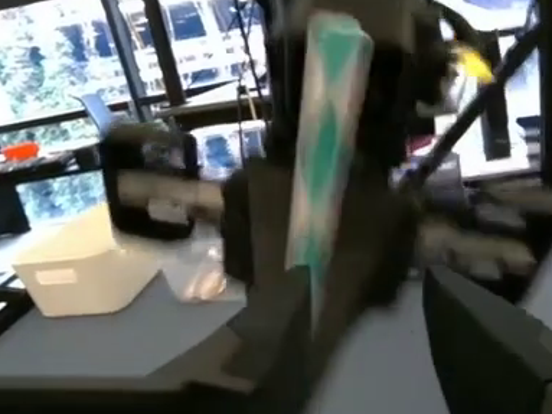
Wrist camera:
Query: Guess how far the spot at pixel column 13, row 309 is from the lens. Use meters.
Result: Approx. 0.628 m.
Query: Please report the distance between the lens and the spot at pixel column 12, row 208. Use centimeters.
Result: Approx. 371.3 cm.
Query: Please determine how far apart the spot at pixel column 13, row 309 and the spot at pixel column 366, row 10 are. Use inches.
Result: Approx. 24.6 in.
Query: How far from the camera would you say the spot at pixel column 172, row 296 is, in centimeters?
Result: Approx. 58.7 cm.
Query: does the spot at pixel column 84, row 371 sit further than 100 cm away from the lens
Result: Nope.
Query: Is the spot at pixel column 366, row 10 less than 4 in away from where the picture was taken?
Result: Nope.
